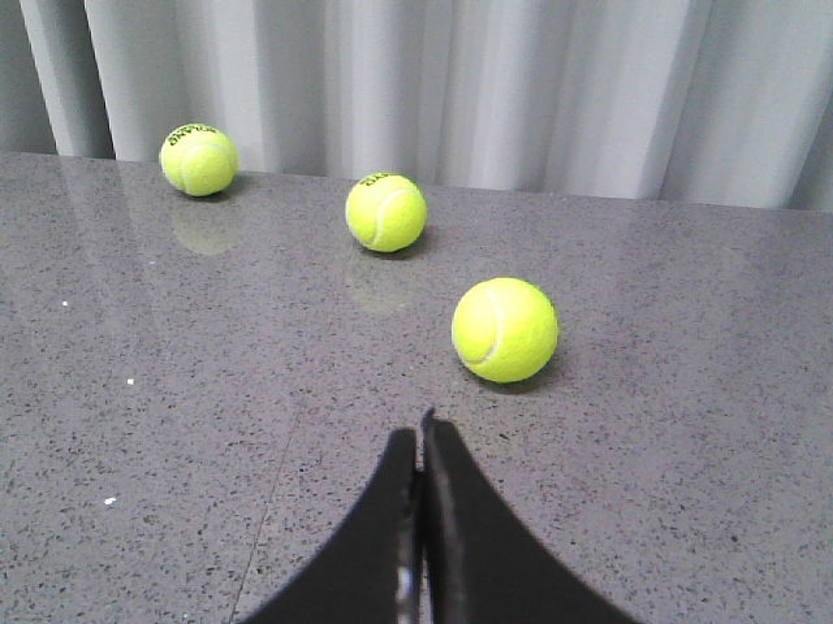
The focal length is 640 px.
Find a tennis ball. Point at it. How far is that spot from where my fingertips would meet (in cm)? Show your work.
Where the fingertips would meet: at (428, 472), depth ≈ 11.7 cm
Tennis ball: at (504, 325), depth ≈ 37.8 cm
Ahead = object depth − fingertip depth = 37.8 − 11.7 = 26.1 cm
Right of the fingertips ≈ 5.1 cm
Down from the fingertips ≈ -1.5 cm
Distance = √(ahead² + right² + down²) = √(26.1² + 5.1² + (-1.5)²) = 26.6 cm
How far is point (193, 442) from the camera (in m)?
0.36
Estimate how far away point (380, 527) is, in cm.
8.0
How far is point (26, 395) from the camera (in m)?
0.38
